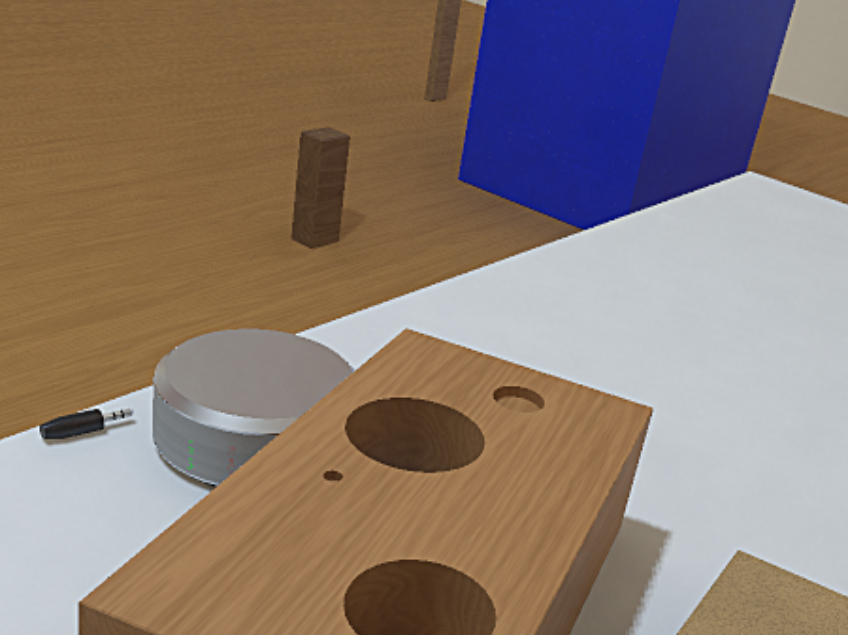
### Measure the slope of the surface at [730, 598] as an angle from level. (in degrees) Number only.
12

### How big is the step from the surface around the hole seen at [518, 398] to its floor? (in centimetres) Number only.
0.5

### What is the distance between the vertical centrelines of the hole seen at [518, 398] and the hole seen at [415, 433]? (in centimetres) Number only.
5.2

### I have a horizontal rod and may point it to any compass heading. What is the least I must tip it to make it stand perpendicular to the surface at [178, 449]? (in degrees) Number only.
0

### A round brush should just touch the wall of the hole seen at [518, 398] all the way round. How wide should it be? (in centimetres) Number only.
2.0

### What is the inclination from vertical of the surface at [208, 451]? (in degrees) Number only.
0

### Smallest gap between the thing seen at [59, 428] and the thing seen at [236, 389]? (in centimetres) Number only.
1.0

